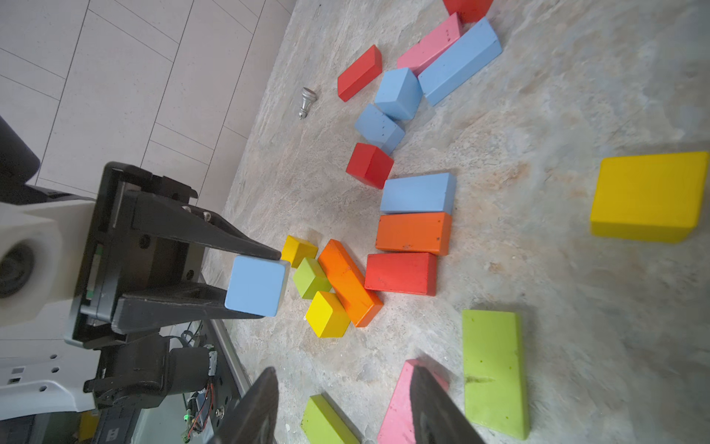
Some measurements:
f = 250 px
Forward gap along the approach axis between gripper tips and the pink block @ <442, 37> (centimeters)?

21.6cm

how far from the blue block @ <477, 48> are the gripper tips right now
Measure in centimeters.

24.2cm

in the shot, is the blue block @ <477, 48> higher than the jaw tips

Yes

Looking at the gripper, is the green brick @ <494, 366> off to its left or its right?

Right

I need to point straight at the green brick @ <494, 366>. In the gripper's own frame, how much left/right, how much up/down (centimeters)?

8.7cm to the right / 4.1cm down

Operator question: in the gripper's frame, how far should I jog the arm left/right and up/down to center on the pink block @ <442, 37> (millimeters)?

87mm to the right / 137mm up

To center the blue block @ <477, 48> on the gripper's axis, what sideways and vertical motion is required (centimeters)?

10.5cm to the right / 12.4cm up

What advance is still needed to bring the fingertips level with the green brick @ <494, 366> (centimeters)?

3.7cm

